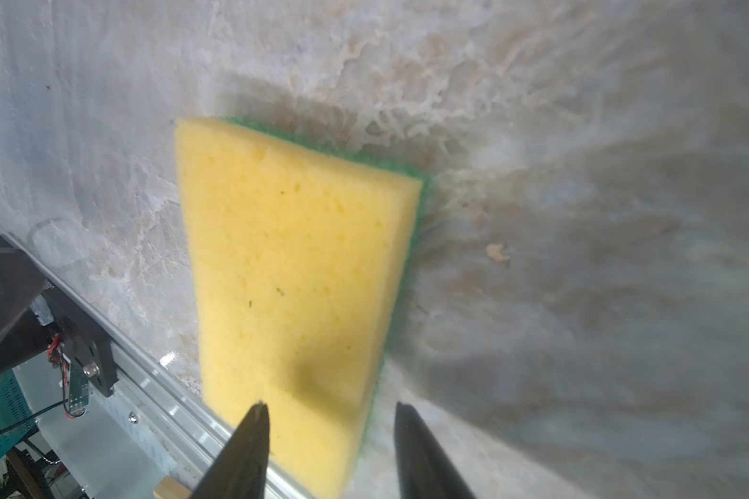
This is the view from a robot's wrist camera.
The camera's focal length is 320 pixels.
sideways and vertical correction to aim the gripper at the sponge? Report lengths in inches. Round it.
left: 0, then up: 2
What's the camera's distance to the sponge? Report lengths in inches. Round it. Just the number.
3
